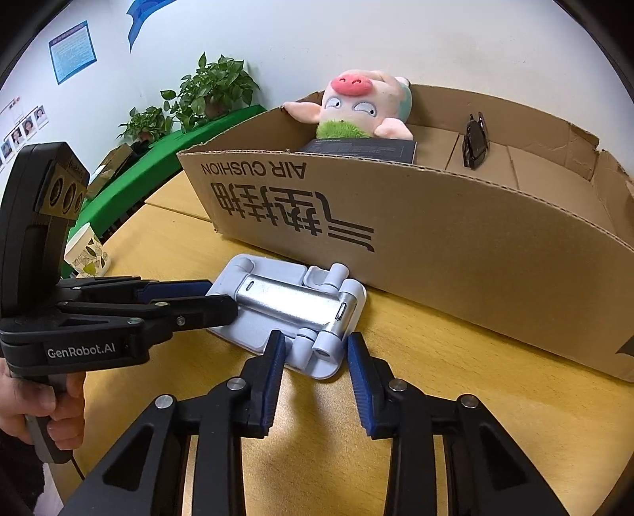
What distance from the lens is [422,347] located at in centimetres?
12.1

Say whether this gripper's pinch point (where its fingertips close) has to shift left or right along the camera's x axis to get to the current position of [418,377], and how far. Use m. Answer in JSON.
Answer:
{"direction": "right", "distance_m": 0.053}

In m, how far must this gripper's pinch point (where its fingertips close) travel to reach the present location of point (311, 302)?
0.02

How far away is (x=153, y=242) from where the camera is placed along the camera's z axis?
0.879ft

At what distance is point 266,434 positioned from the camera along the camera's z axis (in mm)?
65

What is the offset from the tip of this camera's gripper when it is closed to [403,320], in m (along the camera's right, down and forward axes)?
(0.051, -0.010, 0.005)

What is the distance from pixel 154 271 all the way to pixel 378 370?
0.25m

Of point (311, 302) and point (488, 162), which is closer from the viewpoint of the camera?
point (311, 302)

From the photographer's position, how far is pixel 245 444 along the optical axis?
4.11 inches

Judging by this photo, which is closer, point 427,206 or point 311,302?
point 427,206

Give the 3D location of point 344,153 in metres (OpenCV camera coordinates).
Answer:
(0.024, -0.095, 0.174)

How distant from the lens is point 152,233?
28.7 cm

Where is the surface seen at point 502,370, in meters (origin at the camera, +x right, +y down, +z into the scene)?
(0.104, 0.053, 0.096)

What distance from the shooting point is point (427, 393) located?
0.10 meters

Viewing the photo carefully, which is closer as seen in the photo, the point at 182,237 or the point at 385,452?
the point at 385,452

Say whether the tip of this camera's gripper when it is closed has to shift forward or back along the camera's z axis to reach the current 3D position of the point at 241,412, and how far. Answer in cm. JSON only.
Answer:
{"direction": "back", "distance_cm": 6.1}

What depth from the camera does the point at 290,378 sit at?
12.7cm

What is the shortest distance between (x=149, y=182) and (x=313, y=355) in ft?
3.01

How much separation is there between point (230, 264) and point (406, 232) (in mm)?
123

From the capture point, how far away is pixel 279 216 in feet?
0.48

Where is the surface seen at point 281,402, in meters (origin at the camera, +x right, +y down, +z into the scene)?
(-0.018, 0.069, 0.118)

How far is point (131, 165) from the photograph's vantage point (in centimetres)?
94.6

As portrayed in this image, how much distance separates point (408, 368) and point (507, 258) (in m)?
0.07

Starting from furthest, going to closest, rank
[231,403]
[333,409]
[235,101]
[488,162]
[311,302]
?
[235,101] > [488,162] > [311,302] > [333,409] > [231,403]

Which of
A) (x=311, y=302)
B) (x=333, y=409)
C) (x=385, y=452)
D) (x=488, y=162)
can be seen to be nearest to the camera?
(x=385, y=452)

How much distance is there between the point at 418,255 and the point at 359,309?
0.155 feet

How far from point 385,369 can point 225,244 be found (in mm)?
186
